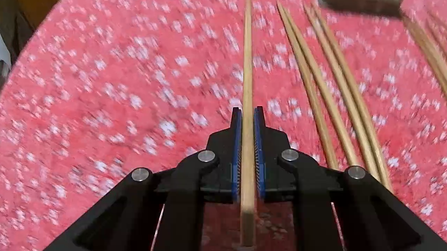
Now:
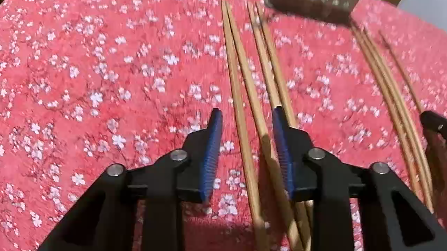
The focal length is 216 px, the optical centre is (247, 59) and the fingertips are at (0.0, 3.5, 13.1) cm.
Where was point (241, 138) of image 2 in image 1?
[327, 150]
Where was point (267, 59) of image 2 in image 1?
[336, 64]
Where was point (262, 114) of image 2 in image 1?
[342, 123]
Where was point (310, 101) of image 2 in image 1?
[381, 102]
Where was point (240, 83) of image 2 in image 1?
[316, 93]
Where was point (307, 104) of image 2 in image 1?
[379, 105]
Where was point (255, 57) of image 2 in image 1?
[325, 63]
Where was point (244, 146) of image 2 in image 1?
[330, 157]
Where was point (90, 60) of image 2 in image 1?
[152, 86]
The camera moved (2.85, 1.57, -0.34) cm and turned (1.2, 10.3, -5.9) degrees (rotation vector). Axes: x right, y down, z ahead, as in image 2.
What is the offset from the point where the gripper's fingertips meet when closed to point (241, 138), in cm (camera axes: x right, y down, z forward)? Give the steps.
In image 1: (327, 150)
Lens distortion: too large to triangulate
Depth ≈ 14.6 cm
Right of the camera ≈ -0.4 cm
Down from the camera ≈ 5.6 cm
From the fingertips = (right, down, depth) - fingertips = (-0.4, 5.6, 14.6) - (0.0, 3.5, 13.1) = (-0.4, 2.1, 1.5) cm
Would the fingertips close on that exact spot? no
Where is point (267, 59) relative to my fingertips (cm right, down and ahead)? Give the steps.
In image 1: (336, 64)
Lens distortion: too large to triangulate
Depth ≈ 20.7 cm
Right of the camera = (x - centre x) × depth / focal length = (267 - 247) × 20.7 / 216 = 1.9 cm
Down from the camera = (y - centre y) × depth / focal length = (59 - 59) × 20.7 / 216 = 0.0 cm
From the fingertips = (right, down, depth) - fingertips = (1.9, 0.0, 20.7) - (0.0, 3.5, 13.1) = (1.9, -3.5, 7.6) cm
Would the fingertips close on that exact spot? no
